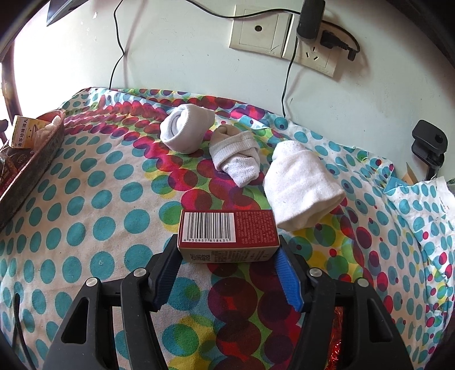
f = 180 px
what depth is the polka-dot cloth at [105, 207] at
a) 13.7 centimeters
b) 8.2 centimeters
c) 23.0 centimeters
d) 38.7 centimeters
a
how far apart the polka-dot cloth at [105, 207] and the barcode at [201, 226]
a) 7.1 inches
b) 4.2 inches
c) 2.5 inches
b
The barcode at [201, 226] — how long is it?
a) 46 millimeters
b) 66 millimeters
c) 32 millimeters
c
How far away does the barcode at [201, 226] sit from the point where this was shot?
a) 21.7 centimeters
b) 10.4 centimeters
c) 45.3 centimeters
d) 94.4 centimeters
b
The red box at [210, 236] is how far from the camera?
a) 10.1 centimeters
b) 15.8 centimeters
a
